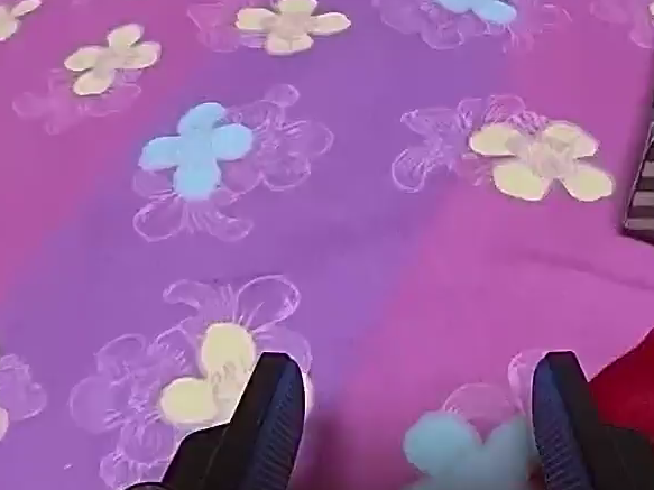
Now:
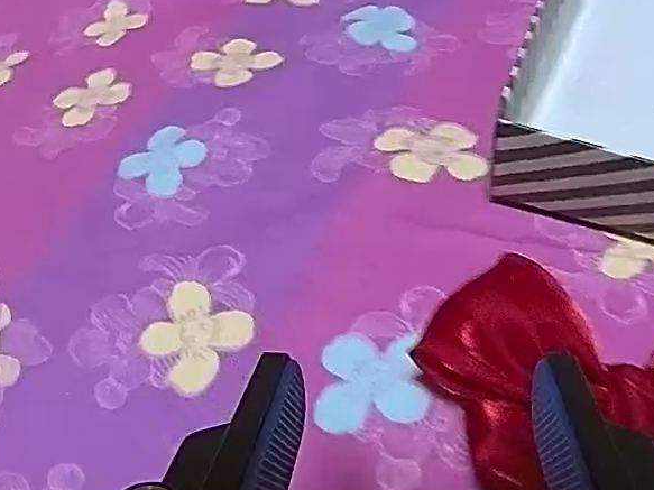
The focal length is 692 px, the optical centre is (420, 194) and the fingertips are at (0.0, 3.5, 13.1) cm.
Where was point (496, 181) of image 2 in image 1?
[635, 211]
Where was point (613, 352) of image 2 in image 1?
out of view
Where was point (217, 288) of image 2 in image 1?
[264, 335]
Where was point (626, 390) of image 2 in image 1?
out of view
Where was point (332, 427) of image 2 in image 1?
out of view
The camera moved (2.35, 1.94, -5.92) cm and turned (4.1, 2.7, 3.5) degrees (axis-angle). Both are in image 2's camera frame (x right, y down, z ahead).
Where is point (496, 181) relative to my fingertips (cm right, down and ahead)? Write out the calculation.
In image 1: (635, 211)
Lens distortion: small
With the camera's turn undone = (635, 211) rotated by (-4.1, -2.7, -3.5) degrees = (603, 248)
Shift in x = 603 − 496 = 107 px
Pixels from centre = 603 − 420 = 183 px
Depth = (focal length × move right − pixels from centre × move ahead) ÷ shift = (692 × 2.35 − 183 × (-5.92)) ÷ 107 = (1626.2 − (-1083.36)) ÷ 107 = 2709.56 ÷ 107 = 25.3 cm
Right of the camera = (x − centre x) × depth ÷ focal length = (496 − 420) × 25.3 ÷ 692 = 2.8 cm
Down from the camera = (y − centre y) × depth ÷ focal length = (181 − 194) × 25.3 ÷ 692 = -0.5 cm
Offset = (right, down, depth) − fingertips = (2.8, -0.5, 25.3) − (0.0, 3.5, 13.1) = (2.8, -4.0, 12.2) cm
Between the fingers? no
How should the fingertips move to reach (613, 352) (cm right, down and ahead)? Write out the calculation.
In image 1: out of view, so can't triangulate
Depth ≈ 20.9 cm
Right of the camera ≈ 6.1 cm
Down from the camera ≈ 5.0 cm
Offset = (right, down, depth) − fingertips = (6.1, 5.0, 20.9) − (0.0, 3.5, 13.1) = (6.1, 1.5, 7.8) cm
Between the fingers? no
